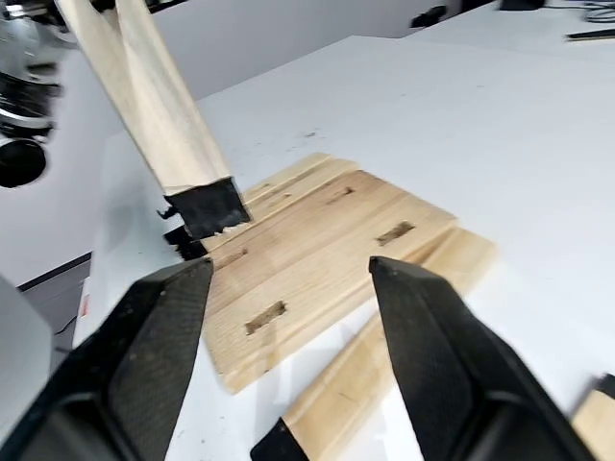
Of point (260, 198) and point (275, 393), which is a longer way from the camera?
Point (260, 198).

Of point (148, 376) and point (506, 284), which is a longer way from the camera?
Point (506, 284).

Of point (233, 284) and point (313, 294), which is a longer way from the camera?
Point (233, 284).

From the viewpoint of this shot, is point (307, 368) under 98 mm away?
Nope.

